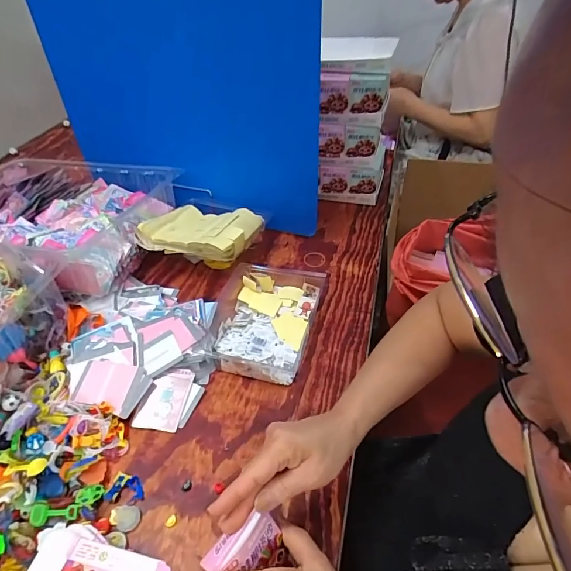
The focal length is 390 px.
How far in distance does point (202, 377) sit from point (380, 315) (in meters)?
0.343

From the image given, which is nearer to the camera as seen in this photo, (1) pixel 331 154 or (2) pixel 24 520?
(2) pixel 24 520

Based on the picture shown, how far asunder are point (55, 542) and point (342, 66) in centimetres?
82.1

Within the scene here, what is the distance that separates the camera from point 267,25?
0.615 m

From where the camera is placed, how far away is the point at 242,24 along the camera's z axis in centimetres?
60.8

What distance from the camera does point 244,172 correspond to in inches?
46.92

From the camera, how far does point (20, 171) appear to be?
94.1cm

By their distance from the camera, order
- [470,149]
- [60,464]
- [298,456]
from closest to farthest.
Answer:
[298,456], [60,464], [470,149]

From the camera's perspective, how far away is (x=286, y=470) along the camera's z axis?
0.348 m

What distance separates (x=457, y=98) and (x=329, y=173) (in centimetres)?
41.5

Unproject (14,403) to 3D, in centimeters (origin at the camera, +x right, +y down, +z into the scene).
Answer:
(-36.5, 16.0, 51.9)

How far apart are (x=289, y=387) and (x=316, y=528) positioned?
0.597ft

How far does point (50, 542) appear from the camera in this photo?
38.4 centimetres

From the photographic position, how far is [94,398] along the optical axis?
539 millimetres

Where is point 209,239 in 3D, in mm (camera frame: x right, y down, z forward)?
(-134, -81, 680)

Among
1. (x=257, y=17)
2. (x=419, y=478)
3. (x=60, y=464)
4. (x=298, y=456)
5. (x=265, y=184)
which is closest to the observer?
(x=298, y=456)

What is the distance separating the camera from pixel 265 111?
0.928m

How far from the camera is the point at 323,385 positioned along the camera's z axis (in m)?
0.565

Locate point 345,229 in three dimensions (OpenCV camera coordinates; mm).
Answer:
(130, -123, 837)

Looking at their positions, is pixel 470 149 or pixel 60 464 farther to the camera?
pixel 470 149

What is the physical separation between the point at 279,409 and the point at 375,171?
1.882 feet

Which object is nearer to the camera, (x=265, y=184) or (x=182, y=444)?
(x=182, y=444)

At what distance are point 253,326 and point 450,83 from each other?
84.3 cm
